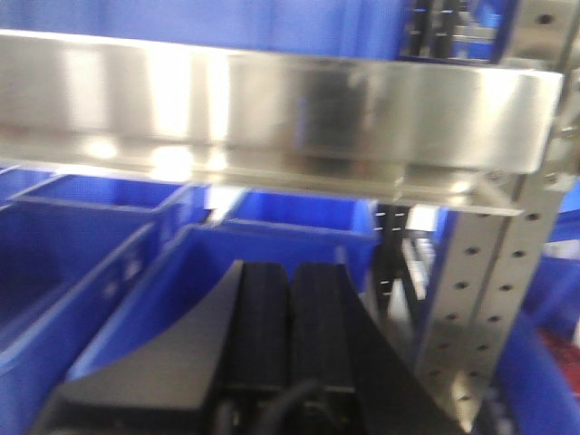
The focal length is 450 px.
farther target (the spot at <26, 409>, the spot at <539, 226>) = spot at <26, 409>
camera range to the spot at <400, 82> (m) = 0.30
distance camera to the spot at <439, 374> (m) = 0.60
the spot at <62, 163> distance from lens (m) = 0.33
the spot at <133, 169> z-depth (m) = 0.34
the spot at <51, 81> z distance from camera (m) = 0.33
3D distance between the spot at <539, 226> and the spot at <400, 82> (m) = 0.29
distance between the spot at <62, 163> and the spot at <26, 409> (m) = 0.52
